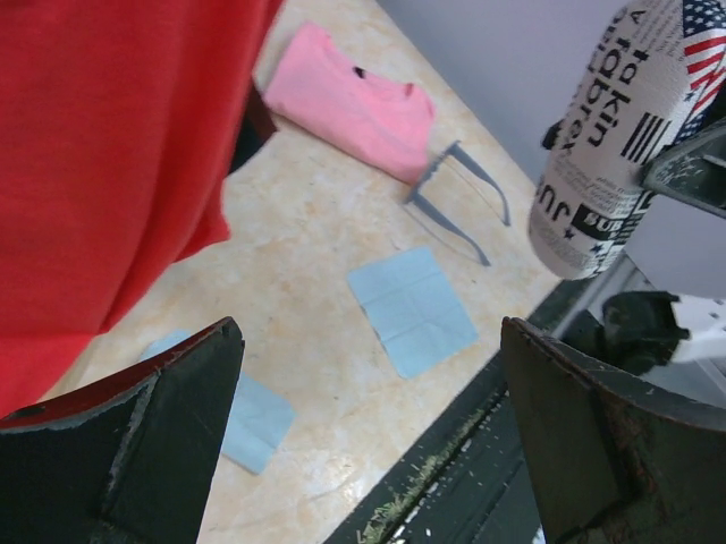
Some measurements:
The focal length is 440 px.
<question>Along the viewing direction, how far away is the spot at pixel (448,336)?</question>
<answer>53.4 centimetres</answer>
<question>In this picture, how far from the camera is the spot at pixel (664,494)?</question>
<answer>6.6 centimetres</answer>
<question>Compute the depth of the spot at pixel (38,321) in camera coordinates.</question>
<answer>27.7 centimetres</answer>
<question>hey which is further back, the spot at pixel (64,413) or the spot at pixel (178,209)</question>
<answer>the spot at pixel (178,209)</answer>
<question>Tell me the distance between the camera and the spot at pixel (28,307).</question>
<answer>26.6 centimetres</answer>
<question>Find the depth of the spot at pixel (347,517).</question>
<answer>39.2 centimetres</answer>
<question>Using depth, how far is the spot at pixel (347,517) from the spot at pixel (664,494)?</question>
<answer>37.9 centimetres</answer>
